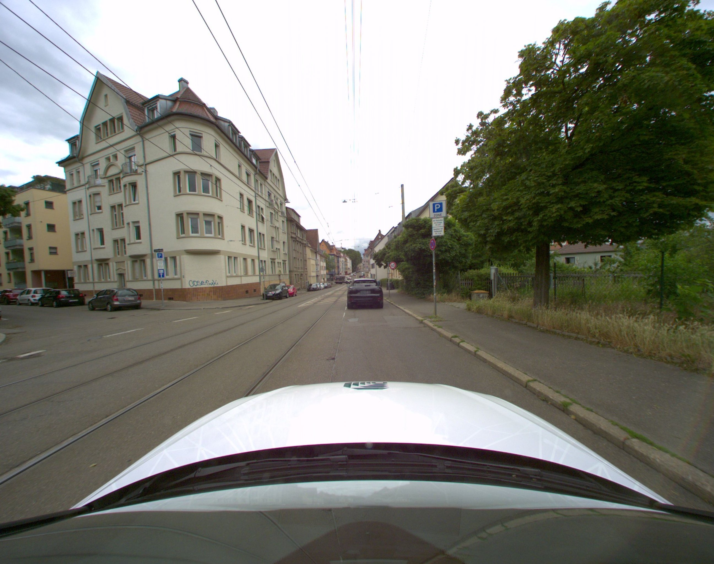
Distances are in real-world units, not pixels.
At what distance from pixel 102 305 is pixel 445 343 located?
76.7ft

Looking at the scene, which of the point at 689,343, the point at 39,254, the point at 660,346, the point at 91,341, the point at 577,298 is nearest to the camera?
the point at 689,343

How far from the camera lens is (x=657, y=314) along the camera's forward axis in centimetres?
554

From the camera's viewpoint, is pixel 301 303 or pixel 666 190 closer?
pixel 666 190

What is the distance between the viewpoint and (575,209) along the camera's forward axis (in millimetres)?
4917

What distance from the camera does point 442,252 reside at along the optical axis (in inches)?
593

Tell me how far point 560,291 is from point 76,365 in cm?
1287

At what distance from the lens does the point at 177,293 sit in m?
21.8

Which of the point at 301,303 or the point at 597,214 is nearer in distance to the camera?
the point at 597,214

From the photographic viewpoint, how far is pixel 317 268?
7877 centimetres

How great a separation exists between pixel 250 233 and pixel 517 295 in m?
28.0

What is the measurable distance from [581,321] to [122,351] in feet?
35.3

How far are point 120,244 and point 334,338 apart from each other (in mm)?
28727

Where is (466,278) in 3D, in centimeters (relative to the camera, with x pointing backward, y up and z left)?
(-1532, 9, -599)

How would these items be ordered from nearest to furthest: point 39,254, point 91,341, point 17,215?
point 91,341 → point 17,215 → point 39,254

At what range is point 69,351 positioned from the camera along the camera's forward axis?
743 centimetres

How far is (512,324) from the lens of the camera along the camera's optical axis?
7.63 metres

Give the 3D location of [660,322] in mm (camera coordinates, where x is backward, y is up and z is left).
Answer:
(-5071, -795, -5670)

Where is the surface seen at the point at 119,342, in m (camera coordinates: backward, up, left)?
(-8.23, -1.88, 7.49)

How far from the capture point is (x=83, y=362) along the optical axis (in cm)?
580

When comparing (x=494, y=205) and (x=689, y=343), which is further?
(x=494, y=205)

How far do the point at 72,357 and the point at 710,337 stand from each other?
1251 centimetres

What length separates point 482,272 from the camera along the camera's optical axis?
15254 mm
